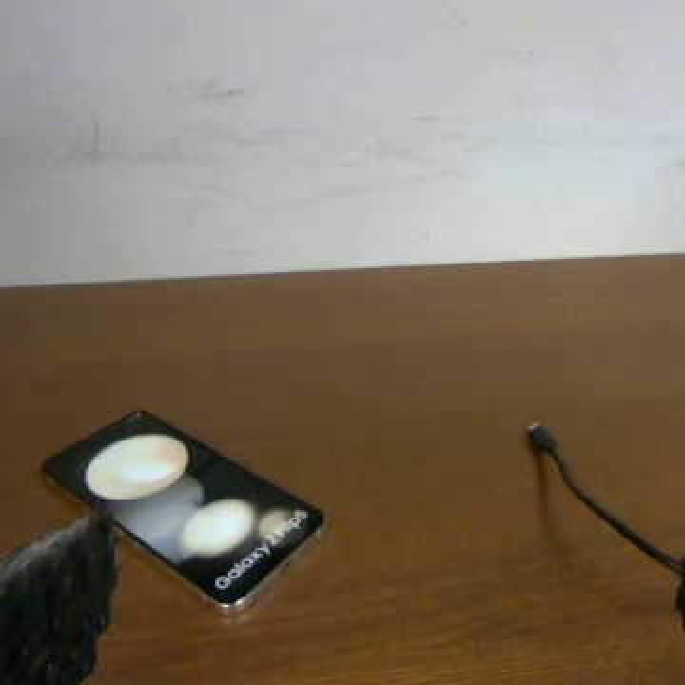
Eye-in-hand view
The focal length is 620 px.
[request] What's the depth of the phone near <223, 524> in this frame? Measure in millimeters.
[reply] 320
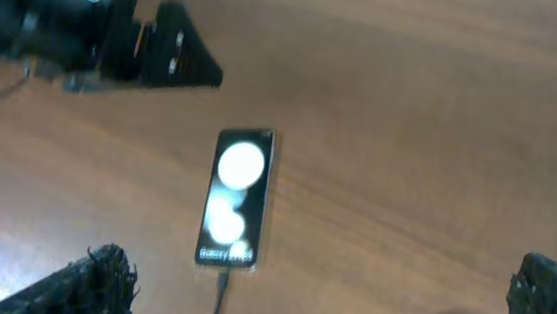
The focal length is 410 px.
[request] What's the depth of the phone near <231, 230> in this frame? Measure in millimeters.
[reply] 453
